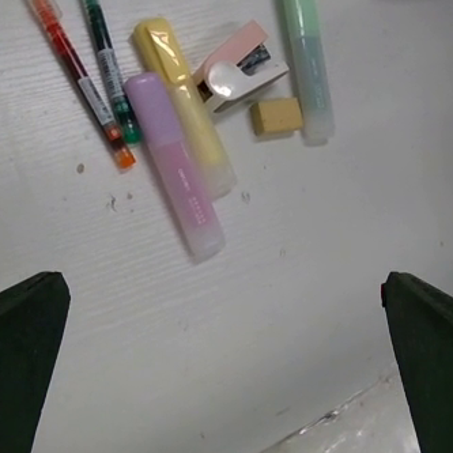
<question>Looking at the gripper camera image, is the yellowish block at (279, 116) narrower than 1.1 centimeters? Return JSON.</question>
<answer>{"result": false}</answer>
<question>For the red pen at (65, 55), the stationary target, which direction must the white-pink stapler be moved horizontally in the image? Return JSON.</question>
<answer>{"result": "left"}</answer>
<question>For reaching the yellowish block at (279, 116), does the green pen at (99, 34) go up or down in the picture? Return JSON.</question>
<answer>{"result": "down"}</answer>
